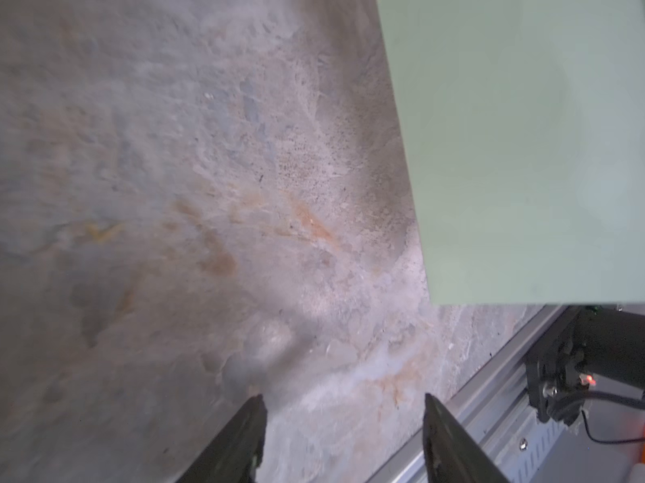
how much further does the gripper need to advance to be level with the pale green paper envelope @ (556,195)
[A] 40 mm
[B] 174 mm
[C] 83 mm
[D] 19 mm
Answer: [D] 19 mm
Compute the up-down displacement of the pale green paper envelope @ (556,195) from the gripper's pointing axis in the gripper's own frame.
[A] 65 mm down
[B] 65 mm up
Answer: [B] 65 mm up
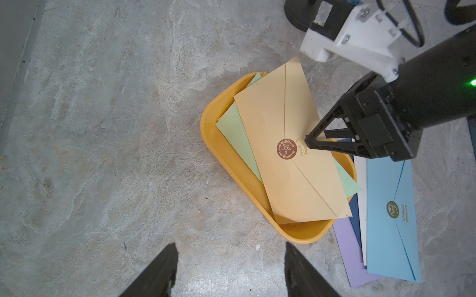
how much further does the gripper need to advance to be level with the yellow envelope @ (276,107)
[A] 100 mm
[B] 48 mm
[C] 210 mm
Answer: [C] 210 mm
Compute the up-down displacement of the yellow envelope from the gripper's pointing axis in the gripper's own frame.
[A] 29 mm up
[B] 29 mm down
Answer: [A] 29 mm up
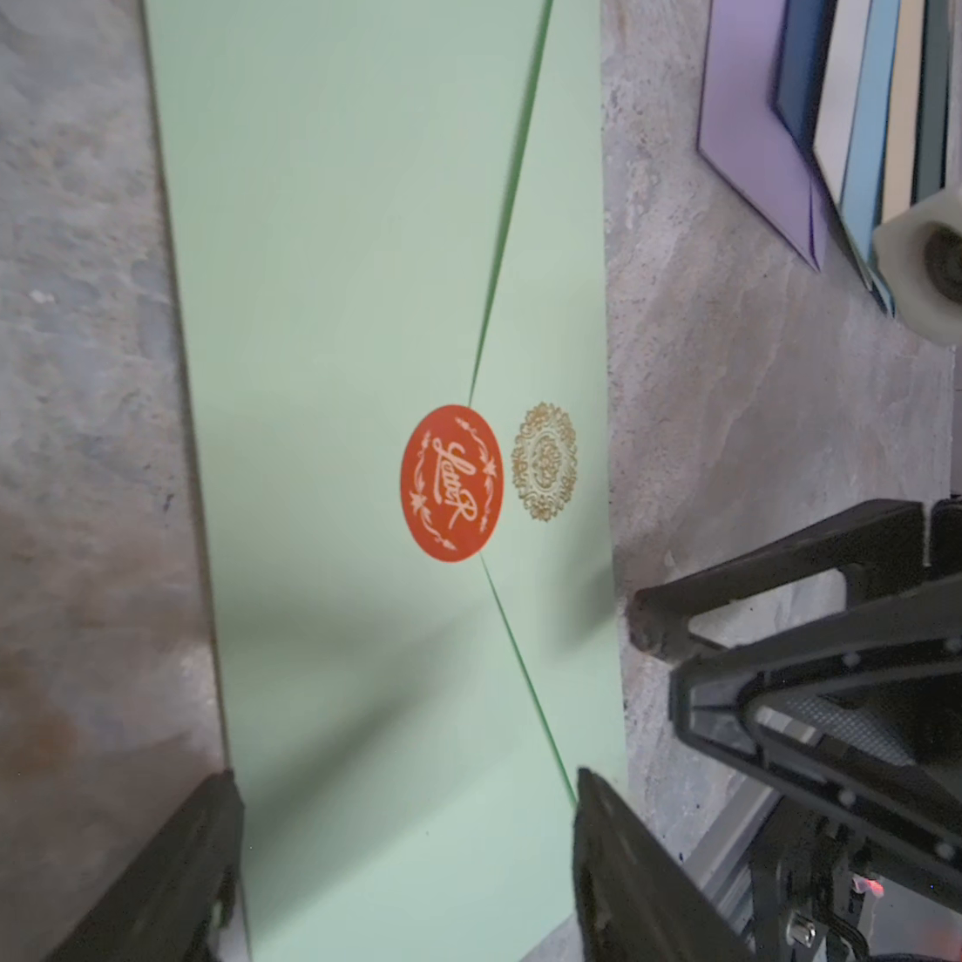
how much further does the gripper need to advance to be level with the green envelope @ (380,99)
[A] 104 mm
[B] 56 mm
Answer: [B] 56 mm
Compute the up-down displacement of the green envelope from the gripper's pointing axis in the gripper's own frame.
[A] 95 mm up
[B] 95 mm down
Answer: [A] 95 mm up
